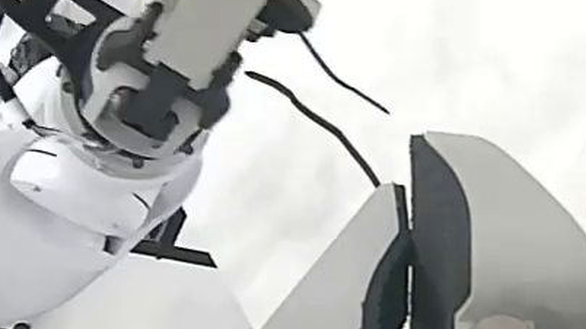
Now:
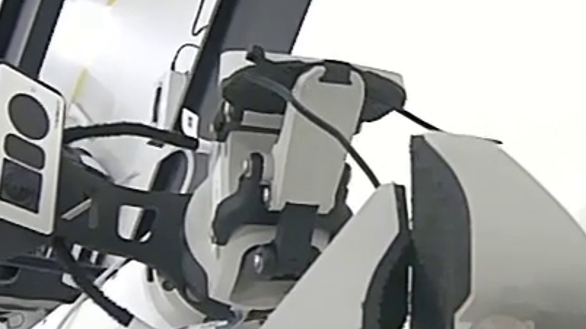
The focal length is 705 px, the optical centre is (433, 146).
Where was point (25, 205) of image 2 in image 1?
moved
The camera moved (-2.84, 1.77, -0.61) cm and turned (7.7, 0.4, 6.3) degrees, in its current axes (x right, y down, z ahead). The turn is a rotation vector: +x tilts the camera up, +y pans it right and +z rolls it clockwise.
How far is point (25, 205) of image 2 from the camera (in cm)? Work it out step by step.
Same point in image 1: it moved, so can't triangulate
Depth by eye: about 25.0 cm
